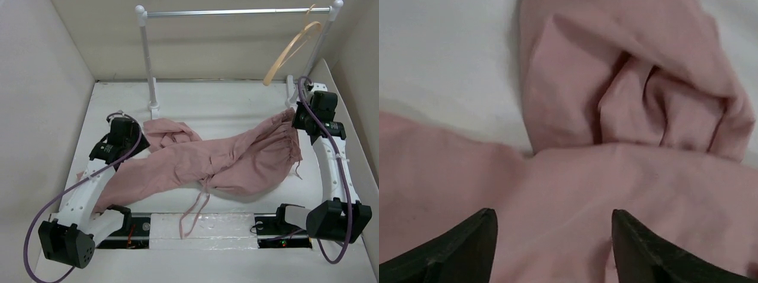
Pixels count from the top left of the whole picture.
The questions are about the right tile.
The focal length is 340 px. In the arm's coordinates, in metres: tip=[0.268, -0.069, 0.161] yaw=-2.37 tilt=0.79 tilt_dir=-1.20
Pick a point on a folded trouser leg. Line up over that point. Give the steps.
Folded trouser leg: pixel (632, 105)
Spot straight below the gripper: (500, 173)
Gap right in the picture ≈ 0.112 m
Gap up in the picture ≈ 0.052 m
Picture right, in the arm's axes = (cos(yaw), sin(yaw)) = (cos(-2.37), sin(-2.37)) = (-0.717, -0.697)
Picture up, in the arm's axes = (-sin(yaw), cos(yaw)) = (0.697, -0.717)
Move = gap right × picture right + gap up × picture up = 0.112 × (-0.717, -0.697) + 0.052 × (0.697, -0.717) = (-0.044, -0.115) m
New position = tip + move = (0.268, -0.069) + (-0.044, -0.115) = (0.224, -0.184) m
Distance to move = √((-0.044)² + (-0.115)²) = 0.123 m
Lined up before the move (within 0.02 m)? 0.123 ≥ 0.02, so no
